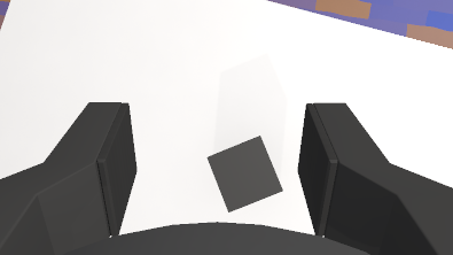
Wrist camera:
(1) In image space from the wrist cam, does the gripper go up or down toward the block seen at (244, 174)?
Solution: Down
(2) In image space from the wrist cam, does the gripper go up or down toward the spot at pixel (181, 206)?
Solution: Down
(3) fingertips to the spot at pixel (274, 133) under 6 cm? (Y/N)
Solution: N
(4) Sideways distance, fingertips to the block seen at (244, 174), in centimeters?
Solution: Right: 1.4 cm
